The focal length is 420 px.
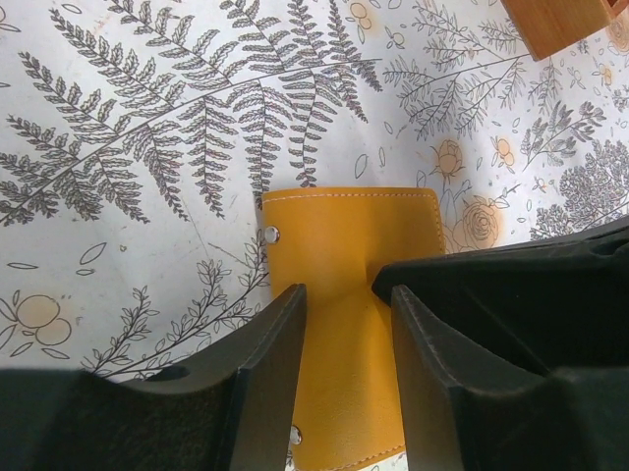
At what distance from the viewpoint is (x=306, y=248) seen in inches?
6.16

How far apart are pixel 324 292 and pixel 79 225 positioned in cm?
8.3

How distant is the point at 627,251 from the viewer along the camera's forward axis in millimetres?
94

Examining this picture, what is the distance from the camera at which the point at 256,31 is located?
0.572ft

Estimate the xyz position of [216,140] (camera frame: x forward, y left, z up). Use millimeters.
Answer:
(162, 36, 35)

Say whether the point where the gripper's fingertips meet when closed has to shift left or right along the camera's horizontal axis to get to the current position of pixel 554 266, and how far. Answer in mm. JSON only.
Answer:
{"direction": "right", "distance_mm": 53}

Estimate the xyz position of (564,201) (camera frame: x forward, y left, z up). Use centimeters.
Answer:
(25.4, -15.9, 2.2)

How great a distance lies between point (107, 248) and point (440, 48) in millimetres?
187

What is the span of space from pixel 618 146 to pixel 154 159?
12.45 inches

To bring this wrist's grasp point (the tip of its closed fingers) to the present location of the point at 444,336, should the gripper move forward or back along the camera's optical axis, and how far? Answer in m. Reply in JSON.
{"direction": "back", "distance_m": 0.054}

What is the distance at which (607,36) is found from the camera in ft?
0.994

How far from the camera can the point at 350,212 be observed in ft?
0.530

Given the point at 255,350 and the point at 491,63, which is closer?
the point at 255,350

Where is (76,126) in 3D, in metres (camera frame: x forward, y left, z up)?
(0.143, 0.076, 0.035)

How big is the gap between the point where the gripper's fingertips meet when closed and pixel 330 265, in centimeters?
1.4

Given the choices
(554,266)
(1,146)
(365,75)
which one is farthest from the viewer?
(365,75)

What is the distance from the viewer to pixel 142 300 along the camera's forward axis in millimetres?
145

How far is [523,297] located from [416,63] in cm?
14.1

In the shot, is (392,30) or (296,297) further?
(392,30)

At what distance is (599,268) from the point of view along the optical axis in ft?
0.329

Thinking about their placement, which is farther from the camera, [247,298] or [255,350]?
[247,298]

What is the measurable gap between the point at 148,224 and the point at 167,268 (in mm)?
16

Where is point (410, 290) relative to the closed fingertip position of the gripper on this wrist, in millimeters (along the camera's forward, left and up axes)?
(-14, -19, 2)

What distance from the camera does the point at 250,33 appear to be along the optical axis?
0.568 ft

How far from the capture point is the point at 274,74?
0.577ft

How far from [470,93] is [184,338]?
18.9cm

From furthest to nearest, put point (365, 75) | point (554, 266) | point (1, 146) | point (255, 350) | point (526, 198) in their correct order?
point (526, 198) → point (365, 75) → point (1, 146) → point (554, 266) → point (255, 350)
